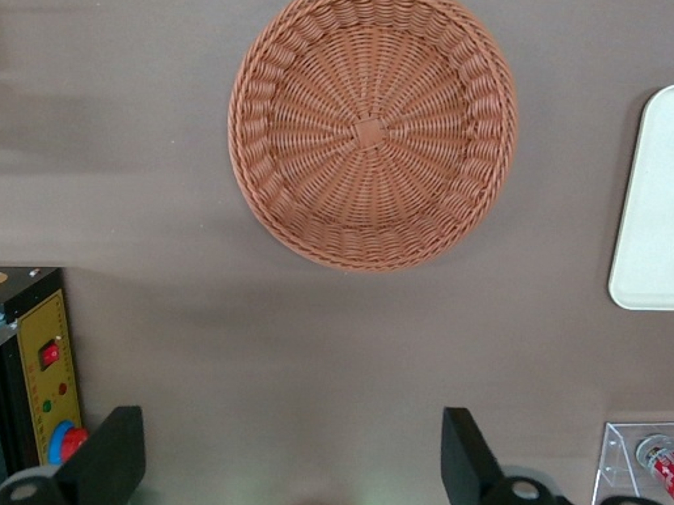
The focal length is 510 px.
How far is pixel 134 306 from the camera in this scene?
0.619m

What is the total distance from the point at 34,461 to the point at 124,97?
40.4 cm

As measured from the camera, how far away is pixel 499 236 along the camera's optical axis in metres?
0.604

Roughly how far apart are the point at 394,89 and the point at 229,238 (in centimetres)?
25.2

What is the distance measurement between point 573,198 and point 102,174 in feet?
1.786

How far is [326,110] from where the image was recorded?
1.787 ft

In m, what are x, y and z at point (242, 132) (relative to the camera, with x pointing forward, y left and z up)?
(0.519, 0.097, 0.123)

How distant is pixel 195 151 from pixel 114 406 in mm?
352

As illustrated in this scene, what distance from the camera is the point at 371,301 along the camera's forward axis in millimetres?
625

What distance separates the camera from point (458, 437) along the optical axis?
0.127 m

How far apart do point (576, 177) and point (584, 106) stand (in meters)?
0.079

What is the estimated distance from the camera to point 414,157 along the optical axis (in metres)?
0.563

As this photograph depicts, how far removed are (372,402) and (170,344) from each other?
0.882 ft

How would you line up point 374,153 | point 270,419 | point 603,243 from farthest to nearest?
point 270,419, point 603,243, point 374,153

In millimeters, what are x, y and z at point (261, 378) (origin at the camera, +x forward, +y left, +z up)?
(652, 98, -162)

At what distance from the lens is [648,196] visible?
0.593m

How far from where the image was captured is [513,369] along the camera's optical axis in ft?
2.151

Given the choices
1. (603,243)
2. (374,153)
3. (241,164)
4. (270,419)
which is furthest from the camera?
(270,419)

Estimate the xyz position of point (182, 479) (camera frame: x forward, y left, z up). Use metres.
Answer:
(0.692, 0.212, -0.311)

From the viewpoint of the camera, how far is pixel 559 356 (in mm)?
651

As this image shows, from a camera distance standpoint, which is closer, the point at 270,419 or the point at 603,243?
the point at 603,243

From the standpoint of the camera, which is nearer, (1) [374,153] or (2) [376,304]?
(1) [374,153]
